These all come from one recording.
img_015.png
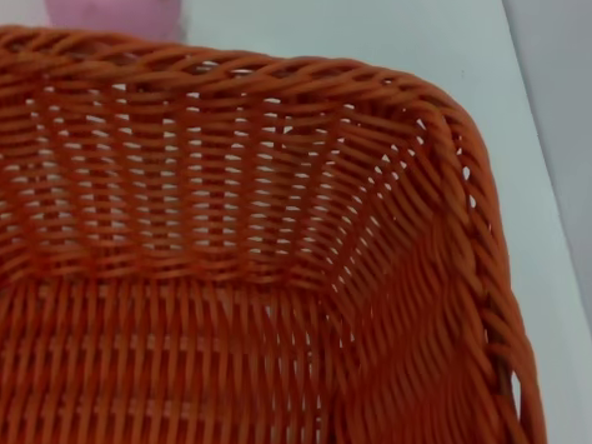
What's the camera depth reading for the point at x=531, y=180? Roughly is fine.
approx. 46 cm
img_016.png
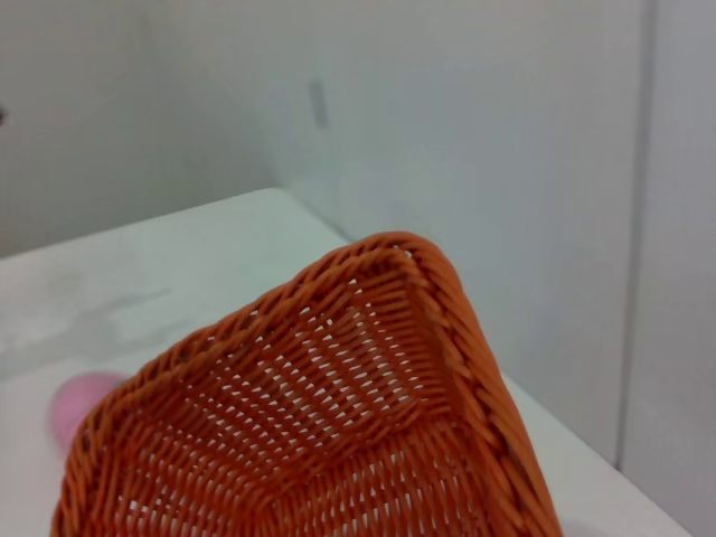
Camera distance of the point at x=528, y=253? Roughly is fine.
approx. 42 cm
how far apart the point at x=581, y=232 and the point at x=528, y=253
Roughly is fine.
approx. 6 cm
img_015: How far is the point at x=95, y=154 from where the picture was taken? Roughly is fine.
approx. 28 cm
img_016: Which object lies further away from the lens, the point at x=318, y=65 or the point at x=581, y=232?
the point at x=318, y=65
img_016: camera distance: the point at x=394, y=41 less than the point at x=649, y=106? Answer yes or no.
no
